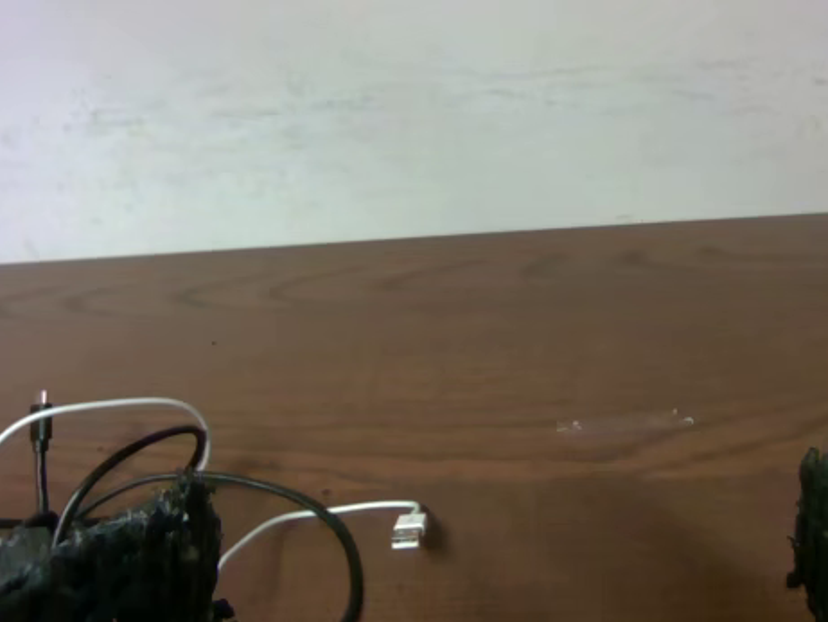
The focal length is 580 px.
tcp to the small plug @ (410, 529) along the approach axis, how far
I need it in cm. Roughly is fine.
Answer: 16 centimetres
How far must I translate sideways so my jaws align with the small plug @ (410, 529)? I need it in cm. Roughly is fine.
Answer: Left 4 centimetres
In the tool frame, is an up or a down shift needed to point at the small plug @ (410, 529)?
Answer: Down
